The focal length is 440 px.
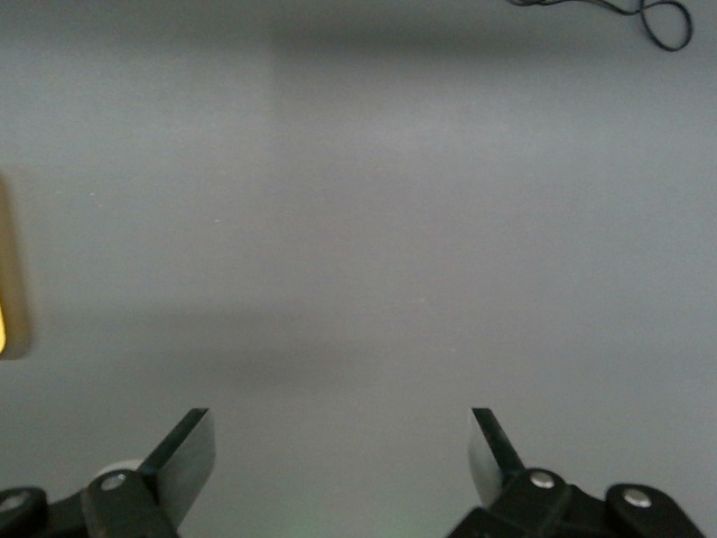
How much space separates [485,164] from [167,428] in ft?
1.904

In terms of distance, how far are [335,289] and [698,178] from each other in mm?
505

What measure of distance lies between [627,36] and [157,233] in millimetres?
652

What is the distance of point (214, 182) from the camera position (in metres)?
0.561

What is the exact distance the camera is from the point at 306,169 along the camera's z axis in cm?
56.0

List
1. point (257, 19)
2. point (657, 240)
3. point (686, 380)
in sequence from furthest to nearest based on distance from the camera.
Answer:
1. point (686, 380)
2. point (657, 240)
3. point (257, 19)

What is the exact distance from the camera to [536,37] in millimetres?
535

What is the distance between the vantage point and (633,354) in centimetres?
61.6

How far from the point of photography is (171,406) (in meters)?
0.620

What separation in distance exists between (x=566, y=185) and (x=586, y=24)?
19.7 centimetres

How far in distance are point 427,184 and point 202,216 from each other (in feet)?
0.980

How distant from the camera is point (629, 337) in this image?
61.1 centimetres

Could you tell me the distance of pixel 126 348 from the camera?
0.602 m

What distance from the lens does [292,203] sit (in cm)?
56.8

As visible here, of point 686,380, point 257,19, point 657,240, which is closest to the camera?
point 257,19

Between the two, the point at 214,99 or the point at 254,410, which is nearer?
the point at 214,99

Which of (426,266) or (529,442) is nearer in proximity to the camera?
(426,266)

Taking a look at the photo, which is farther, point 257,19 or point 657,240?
point 657,240

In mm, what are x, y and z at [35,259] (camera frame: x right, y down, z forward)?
(-438, -15, 577)

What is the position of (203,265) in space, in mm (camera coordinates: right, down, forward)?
(-212, -8, 582)

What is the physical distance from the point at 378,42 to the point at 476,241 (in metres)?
0.282

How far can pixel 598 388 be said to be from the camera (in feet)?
2.049

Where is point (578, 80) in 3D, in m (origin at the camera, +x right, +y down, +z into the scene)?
(0.275, -0.242, 0.545)
